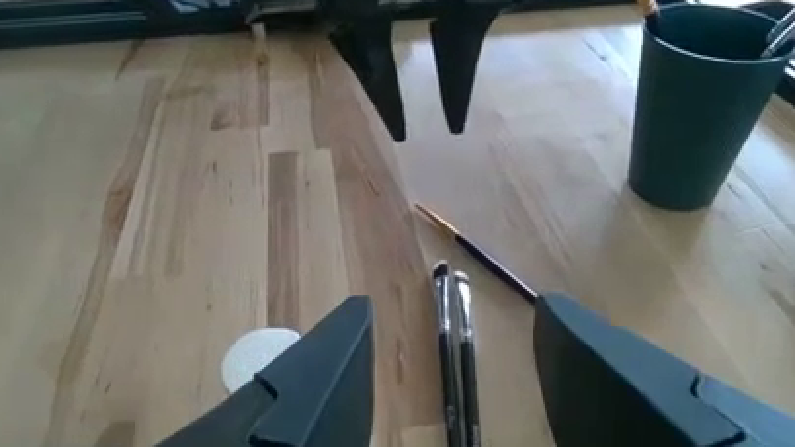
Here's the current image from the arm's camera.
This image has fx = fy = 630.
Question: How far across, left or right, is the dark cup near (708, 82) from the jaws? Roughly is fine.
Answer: Right 15 centimeters

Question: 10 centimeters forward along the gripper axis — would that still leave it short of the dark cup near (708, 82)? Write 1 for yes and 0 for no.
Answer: 1

